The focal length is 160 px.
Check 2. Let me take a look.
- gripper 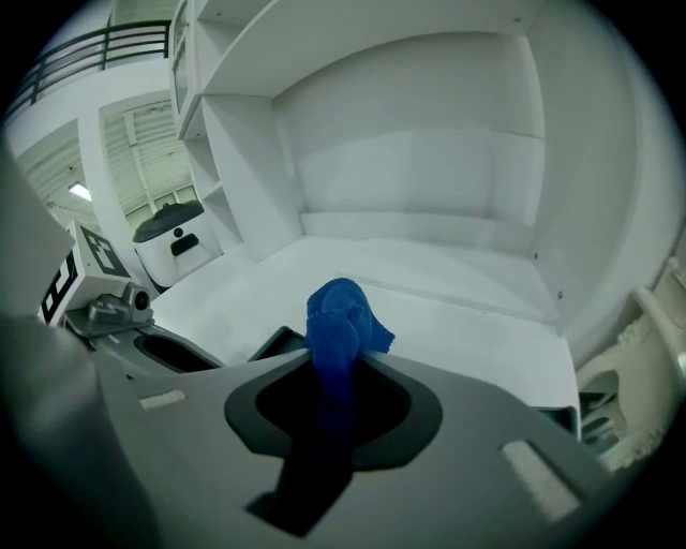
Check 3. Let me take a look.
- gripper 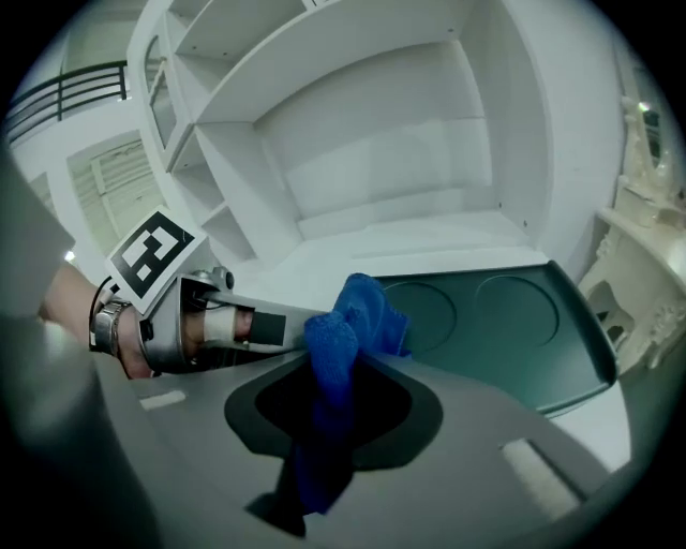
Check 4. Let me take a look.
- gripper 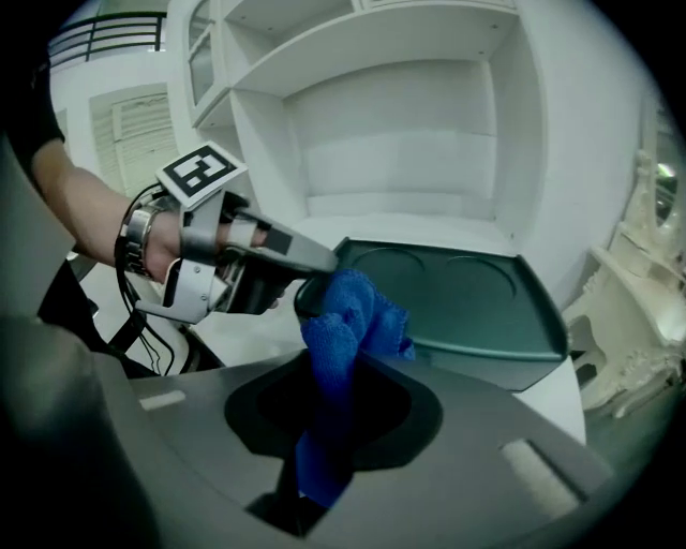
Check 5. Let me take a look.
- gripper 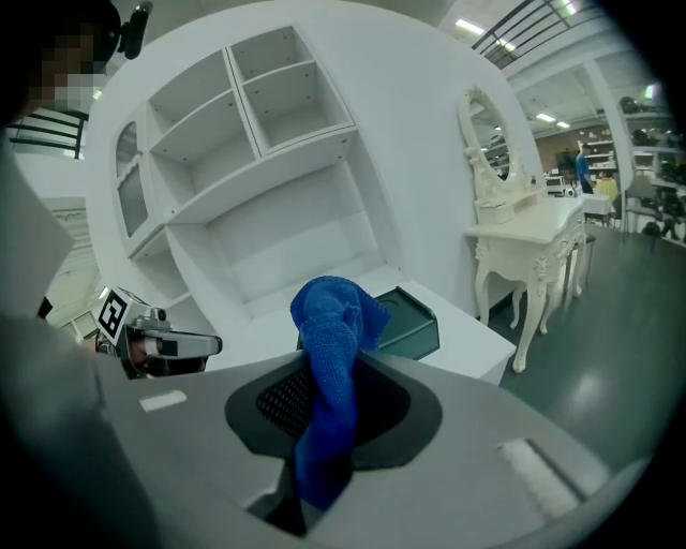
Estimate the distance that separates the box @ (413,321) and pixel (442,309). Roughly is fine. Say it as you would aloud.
one hundred forty-three millimetres
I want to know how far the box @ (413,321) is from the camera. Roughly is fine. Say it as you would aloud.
two hundred fifty-three millimetres
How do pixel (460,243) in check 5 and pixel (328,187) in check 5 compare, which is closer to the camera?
pixel (328,187) in check 5
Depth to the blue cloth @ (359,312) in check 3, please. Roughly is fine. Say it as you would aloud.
one hundred six millimetres
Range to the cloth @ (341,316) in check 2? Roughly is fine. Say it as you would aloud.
ninety-two millimetres
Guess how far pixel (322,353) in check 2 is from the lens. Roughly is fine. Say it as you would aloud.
eighty millimetres
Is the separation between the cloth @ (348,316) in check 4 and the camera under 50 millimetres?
no
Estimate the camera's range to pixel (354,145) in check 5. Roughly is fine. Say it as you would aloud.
four hundred fifty-two millimetres
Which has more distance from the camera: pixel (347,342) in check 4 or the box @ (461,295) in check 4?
the box @ (461,295) in check 4
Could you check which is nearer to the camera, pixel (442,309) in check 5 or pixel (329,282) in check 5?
pixel (329,282) in check 5
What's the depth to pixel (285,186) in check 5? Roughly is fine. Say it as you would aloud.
six hundred twenty-eight millimetres
